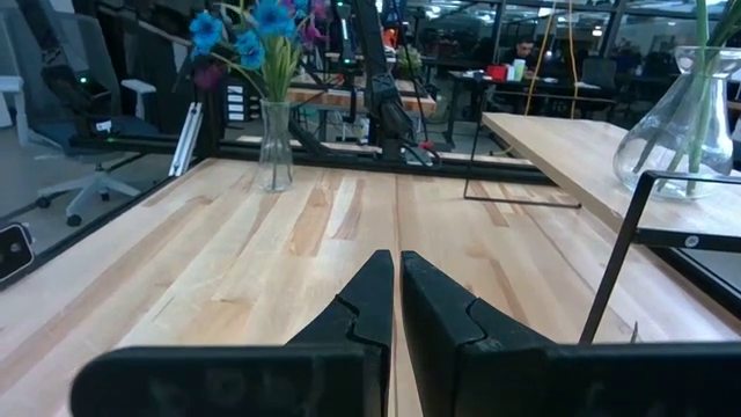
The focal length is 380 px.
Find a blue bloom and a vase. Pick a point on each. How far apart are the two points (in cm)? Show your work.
Blue bloom: at (250, 50), depth ≈ 50.4 cm
Vase: at (276, 155), depth ≈ 62.3 cm
Offset in the image plane ≈ 12.6 cm
Depth offset = 62.3 - 50.4 = 11.9 cm
Total distance = √(offset in the image plane² + depth offset²) = √(12.6² + 11.9²) = 17.3 cm
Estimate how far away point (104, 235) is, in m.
0.455
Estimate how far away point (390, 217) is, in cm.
56.7
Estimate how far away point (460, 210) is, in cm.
60.8
